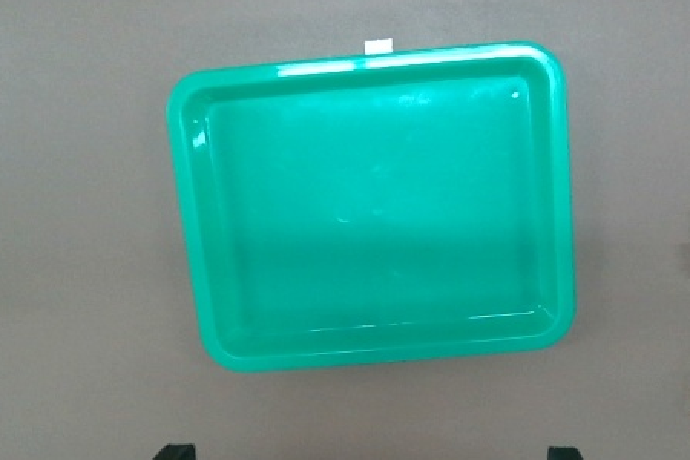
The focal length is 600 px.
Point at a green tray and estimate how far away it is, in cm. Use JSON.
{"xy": [373, 198], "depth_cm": 53.6}
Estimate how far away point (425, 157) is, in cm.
52.9
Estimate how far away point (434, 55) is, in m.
0.49
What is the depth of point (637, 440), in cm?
57.7
